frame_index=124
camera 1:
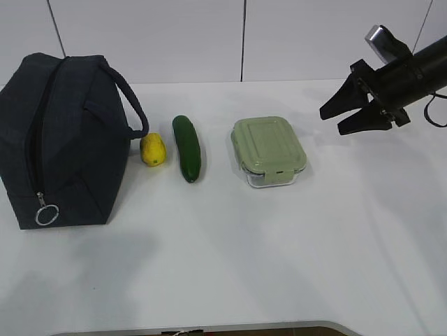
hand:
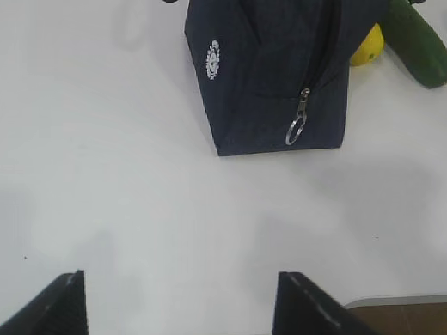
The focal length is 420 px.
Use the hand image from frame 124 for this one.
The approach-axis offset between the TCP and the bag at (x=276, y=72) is twenty-five centimetres.
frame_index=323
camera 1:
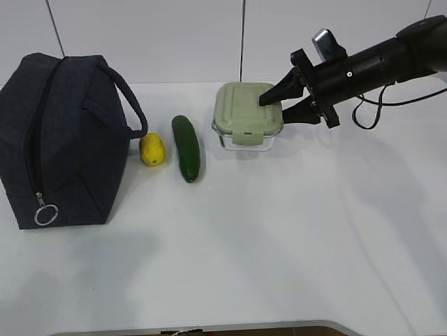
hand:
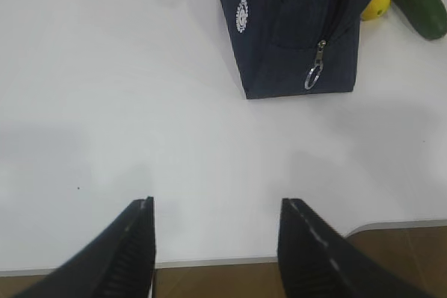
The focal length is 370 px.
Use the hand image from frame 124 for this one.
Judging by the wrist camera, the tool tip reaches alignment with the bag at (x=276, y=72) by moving up.
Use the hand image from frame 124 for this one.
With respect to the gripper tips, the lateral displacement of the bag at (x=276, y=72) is eight centimetres to the right.
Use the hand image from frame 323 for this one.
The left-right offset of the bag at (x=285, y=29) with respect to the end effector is seven centimetres to the right.
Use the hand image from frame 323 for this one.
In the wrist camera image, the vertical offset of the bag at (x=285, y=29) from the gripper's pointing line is four centimetres up.
